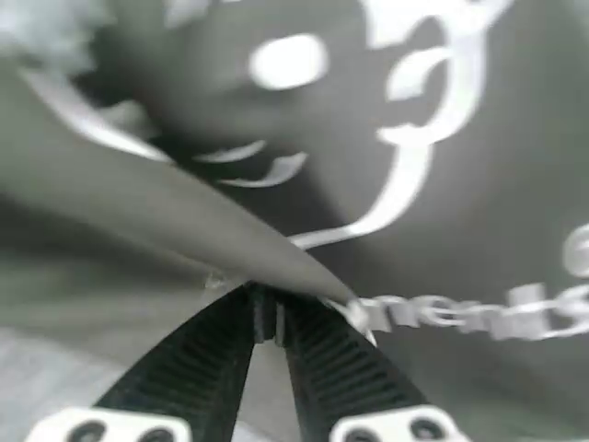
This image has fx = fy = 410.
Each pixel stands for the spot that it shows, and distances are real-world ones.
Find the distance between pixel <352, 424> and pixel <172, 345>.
Best guess: 1.8 inches.
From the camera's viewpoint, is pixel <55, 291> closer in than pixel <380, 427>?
No
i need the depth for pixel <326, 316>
The depth is 4.4 inches.
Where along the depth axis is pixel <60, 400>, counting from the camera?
Pixel <60, 400> sits about 5.6 inches away.
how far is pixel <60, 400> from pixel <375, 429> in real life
Best guess: 4.8 inches.
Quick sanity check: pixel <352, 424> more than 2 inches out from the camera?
Yes
